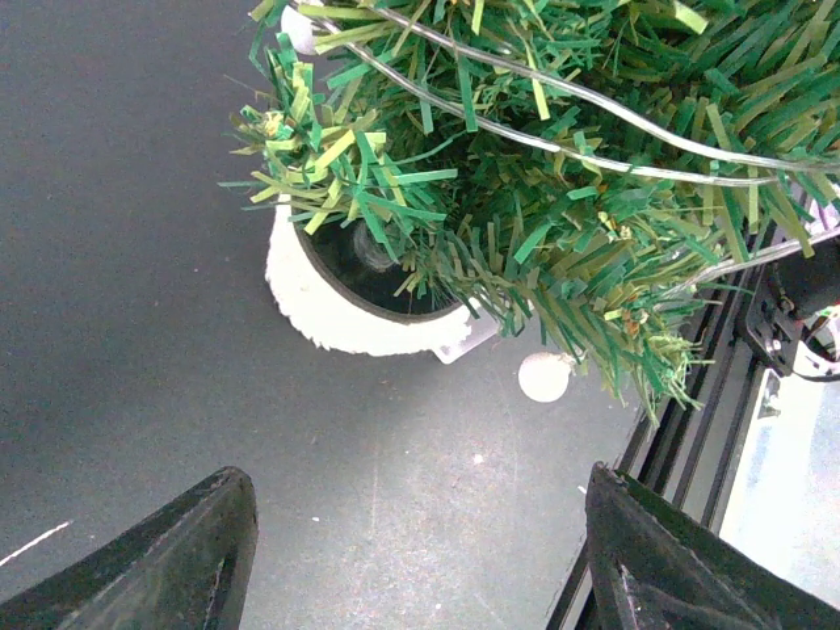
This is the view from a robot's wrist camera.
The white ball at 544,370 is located 25.2 centimeters from the end effector's fingertips.
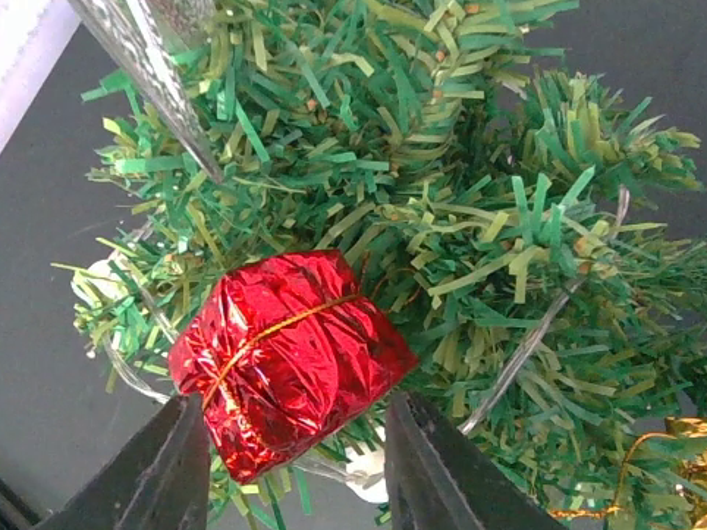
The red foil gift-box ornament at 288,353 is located 1.2 centimeters from the end effector's fingertips.
